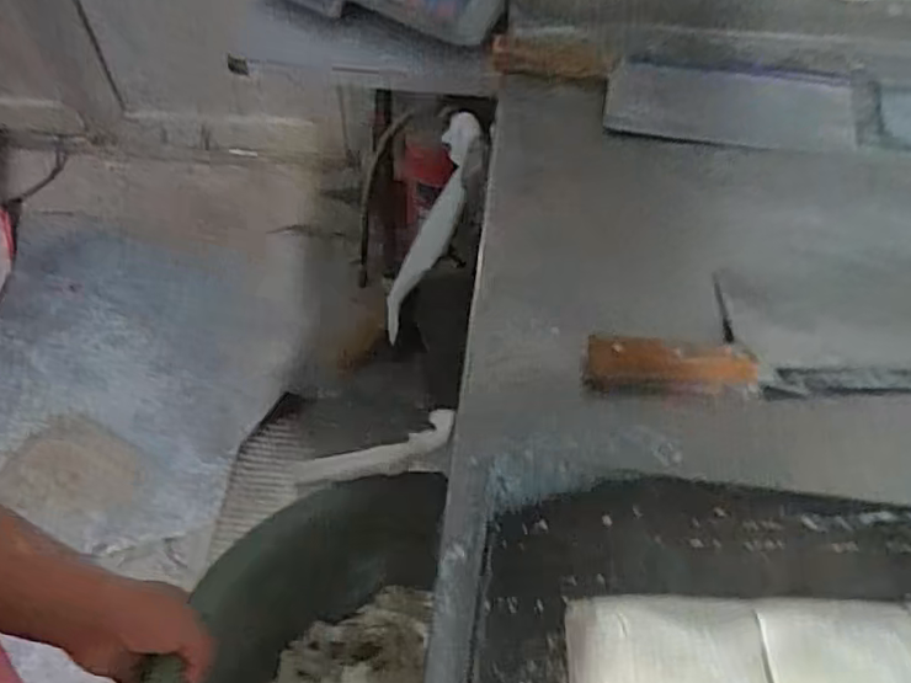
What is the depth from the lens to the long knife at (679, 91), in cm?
68.5
